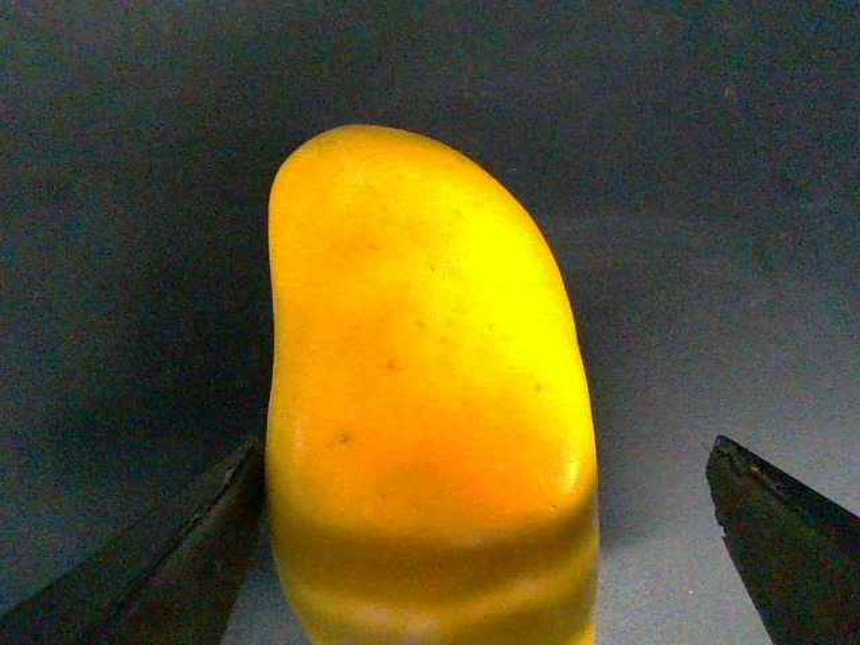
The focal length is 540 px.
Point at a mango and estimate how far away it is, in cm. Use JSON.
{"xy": [430, 390], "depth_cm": 7.9}
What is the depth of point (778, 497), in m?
0.081
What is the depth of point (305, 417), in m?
0.081
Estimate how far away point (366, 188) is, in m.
0.087
